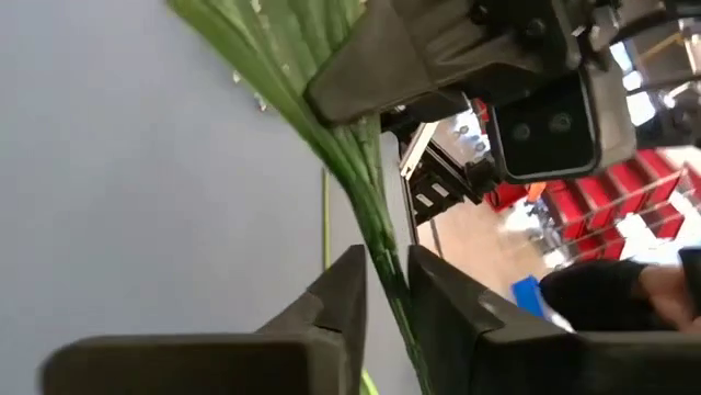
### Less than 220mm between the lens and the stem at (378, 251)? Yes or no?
yes

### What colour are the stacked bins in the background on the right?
Red

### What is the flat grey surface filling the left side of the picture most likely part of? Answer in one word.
Table

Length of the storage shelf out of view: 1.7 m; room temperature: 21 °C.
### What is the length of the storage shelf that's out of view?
1.7 m

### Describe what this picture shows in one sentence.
A gripper's dark jaws close around a bundle of long green stems above a grey surface, while another dark gripper holds the bundle higher up and red bins stand in the background.

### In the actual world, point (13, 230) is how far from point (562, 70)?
About 254mm apart.

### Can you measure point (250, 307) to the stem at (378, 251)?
Close to 182mm.

